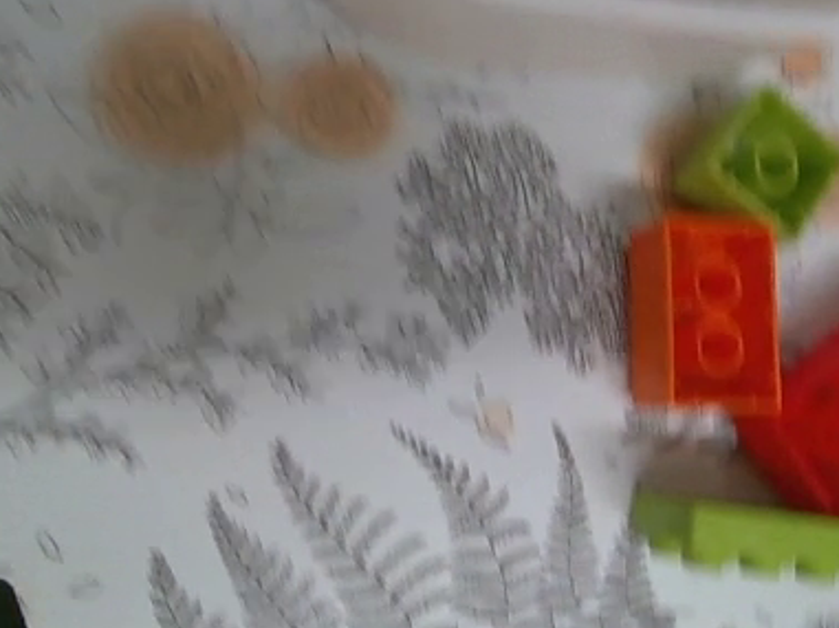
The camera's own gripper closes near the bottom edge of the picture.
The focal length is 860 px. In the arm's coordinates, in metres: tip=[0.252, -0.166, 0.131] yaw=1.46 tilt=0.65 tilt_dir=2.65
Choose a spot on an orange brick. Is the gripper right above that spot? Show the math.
Orange brick: pixel (703, 311)
Where the gripper would land: (306, 514)
Gap right in the image ≈ 0.097 m
Gap up in the image ≈ 0.048 m
Image right, in the arm's axes = (cos(yaw), sin(yaw)) = (cos(1.46), sin(1.46)) = (0.111, 0.994)
Image up, in the arm's axes = (-sin(yaw), cos(yaw)) = (-0.994, 0.111)
Move = gap right × image right + gap up × image up = 0.097 × (0.111, 0.994) + 0.048 × (-0.994, 0.111) = (-0.037, 0.102) m
Target = tip + move = (0.252, -0.166) + (-0.037, 0.102) = (0.215, -0.064) m
Length of the move = √((-0.037)² + 0.102²) = 0.109 m
Lined up (within 0.02 m)? 0.109 ≥ 0.02, so no
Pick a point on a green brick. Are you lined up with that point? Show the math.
Green brick: pixel (765, 161)
Where the gripper would land: (306, 514)
Gap right in the image ≈ 0.121 m
Gap up in the image ≈ 0.090 m
Image right, in the arm's axes = (cos(yaw), sin(yaw)) = (cos(1.46), sin(1.46)) = (0.111, 0.994)
Image up, in the arm's axes = (-sin(yaw), cos(yaw)) = (-0.994, 0.111)
Move = gap right × image right + gap up × image up = 0.121 × (0.111, 0.994) + 0.090 × (-0.994, 0.111) = (-0.076, 0.130) m
Target = tip + move = (0.252, -0.166) + (-0.076, 0.130) = (0.176, -0.036) m
Length of the move = √((-0.076)² + 0.130²) = 0.151 m
Lined up (within 0.02 m)? 0.151 ≥ 0.02, so no
